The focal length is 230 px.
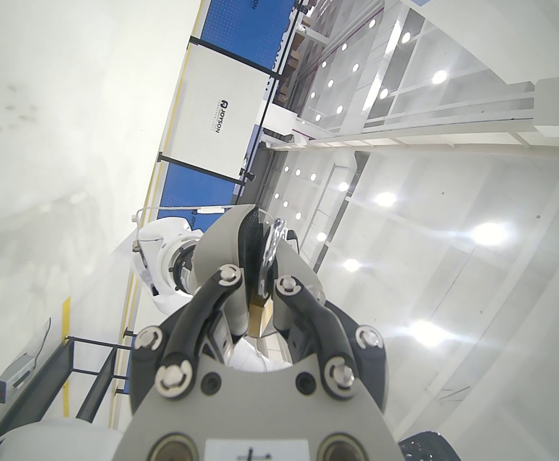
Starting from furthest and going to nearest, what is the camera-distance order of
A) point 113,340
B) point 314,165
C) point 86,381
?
point 314,165 > point 113,340 > point 86,381

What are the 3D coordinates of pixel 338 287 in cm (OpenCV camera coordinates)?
(219.3, 215.2, 854.3)

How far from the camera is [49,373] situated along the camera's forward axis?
4.571 feet

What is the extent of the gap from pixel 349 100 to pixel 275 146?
3994 millimetres

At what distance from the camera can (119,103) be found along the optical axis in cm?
28.5

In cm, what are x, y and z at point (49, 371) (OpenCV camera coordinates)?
(-166.8, 103.3, 138.9)

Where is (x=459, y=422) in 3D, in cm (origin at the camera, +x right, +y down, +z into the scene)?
(433.5, 461.3, 512.7)

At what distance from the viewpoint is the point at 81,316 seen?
6.352 ft

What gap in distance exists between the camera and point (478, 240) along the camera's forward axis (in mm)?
5164

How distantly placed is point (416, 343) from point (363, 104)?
299.93 inches

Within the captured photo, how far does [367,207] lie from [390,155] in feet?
5.89

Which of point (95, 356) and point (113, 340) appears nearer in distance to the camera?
point (95, 356)

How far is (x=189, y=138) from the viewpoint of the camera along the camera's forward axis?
2.87 m

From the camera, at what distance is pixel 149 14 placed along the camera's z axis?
10.65 inches

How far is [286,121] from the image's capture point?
34.231 feet

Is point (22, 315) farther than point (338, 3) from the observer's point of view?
No

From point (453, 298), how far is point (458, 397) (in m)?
2.41

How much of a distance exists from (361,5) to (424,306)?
10.76 m

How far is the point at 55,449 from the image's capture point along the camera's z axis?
0.28 metres

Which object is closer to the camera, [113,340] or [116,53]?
[116,53]

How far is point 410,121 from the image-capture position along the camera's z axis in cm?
640.4

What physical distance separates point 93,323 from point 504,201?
7.46 meters

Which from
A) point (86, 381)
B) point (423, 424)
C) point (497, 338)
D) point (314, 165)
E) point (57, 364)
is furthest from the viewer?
point (314, 165)
